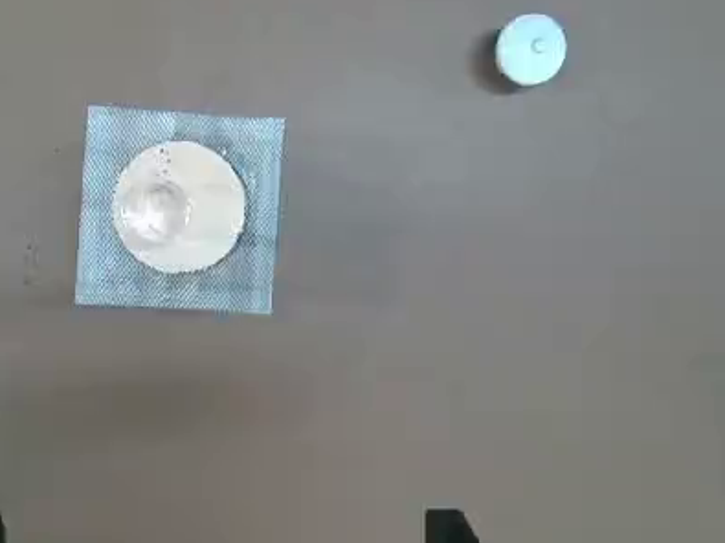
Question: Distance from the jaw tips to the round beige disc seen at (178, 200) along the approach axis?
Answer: About 29.7 centimeters.

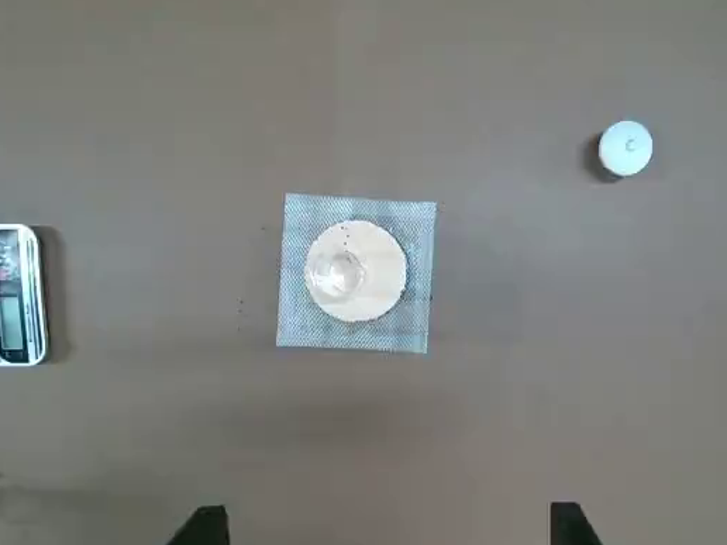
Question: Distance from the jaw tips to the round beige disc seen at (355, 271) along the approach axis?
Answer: About 29.6 centimeters.

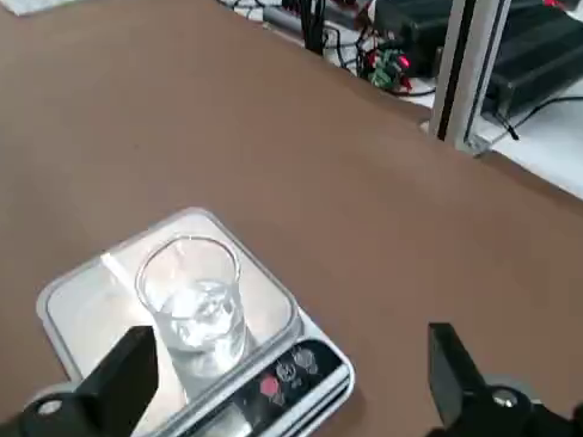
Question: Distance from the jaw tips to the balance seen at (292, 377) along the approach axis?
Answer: About 13.9 centimeters.

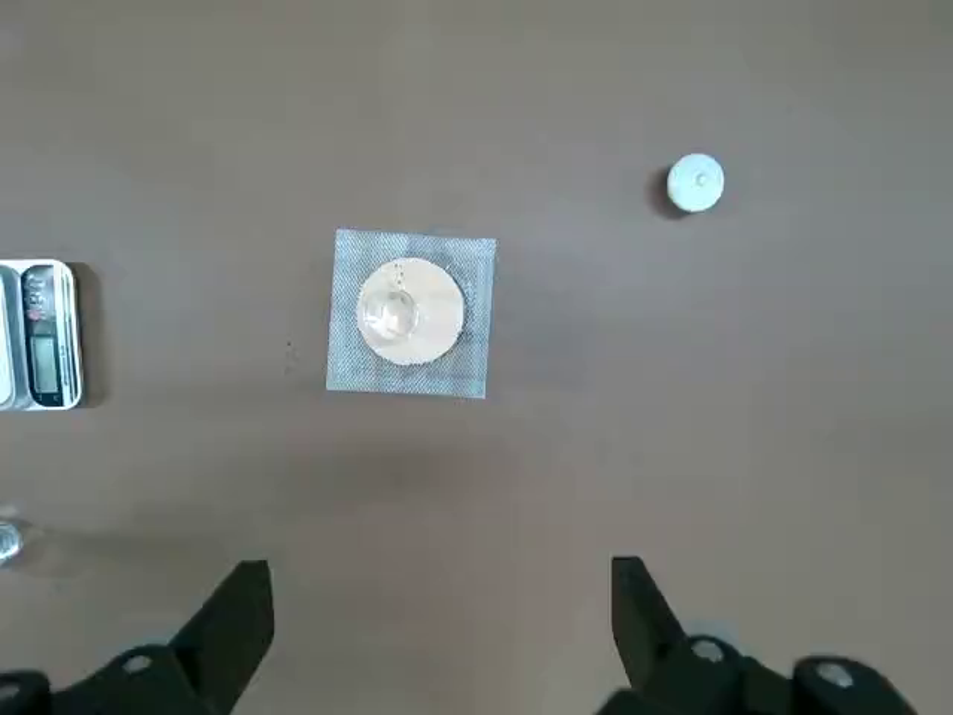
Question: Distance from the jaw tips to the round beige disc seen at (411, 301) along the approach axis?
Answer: About 29.9 centimeters.

